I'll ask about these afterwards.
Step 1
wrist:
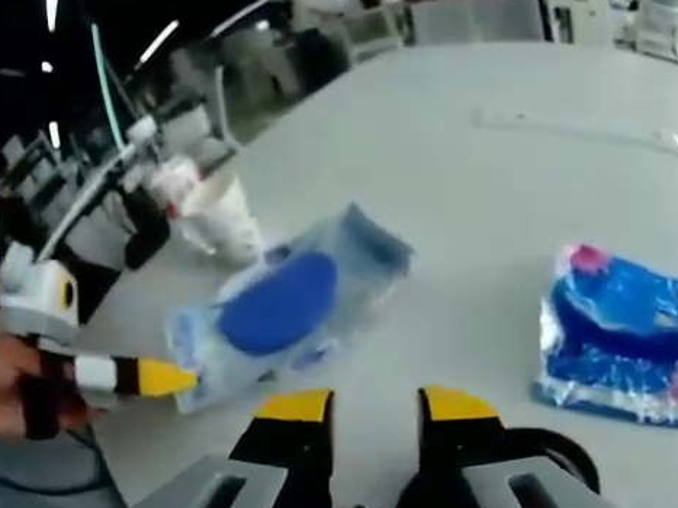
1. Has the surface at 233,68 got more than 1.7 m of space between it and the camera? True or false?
true
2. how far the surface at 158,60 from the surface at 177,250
4.610 m
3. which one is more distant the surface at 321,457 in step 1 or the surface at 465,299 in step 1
the surface at 465,299 in step 1
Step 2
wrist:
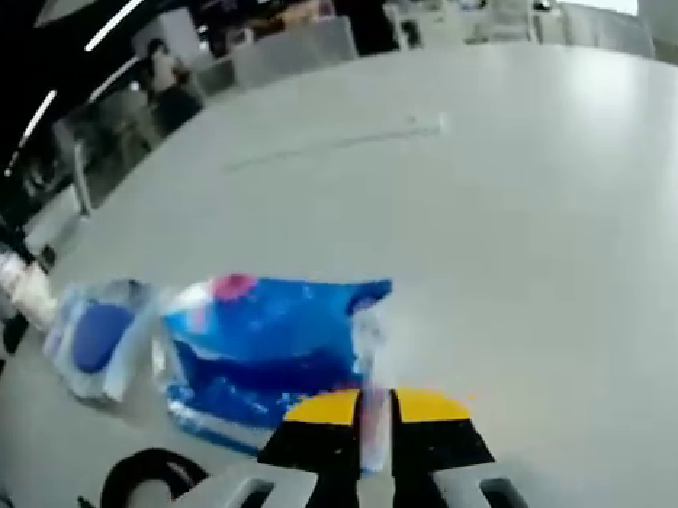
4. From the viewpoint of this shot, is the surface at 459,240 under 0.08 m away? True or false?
false
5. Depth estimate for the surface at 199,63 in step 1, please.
3.399 m
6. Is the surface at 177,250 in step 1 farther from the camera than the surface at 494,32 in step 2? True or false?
false
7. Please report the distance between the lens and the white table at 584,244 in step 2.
0.150 m
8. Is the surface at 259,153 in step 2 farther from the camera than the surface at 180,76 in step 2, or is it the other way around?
the surface at 180,76 in step 2
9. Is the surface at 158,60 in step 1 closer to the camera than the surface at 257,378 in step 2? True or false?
false
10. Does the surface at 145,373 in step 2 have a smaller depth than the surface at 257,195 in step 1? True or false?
true
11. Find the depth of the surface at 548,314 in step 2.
0.132 m
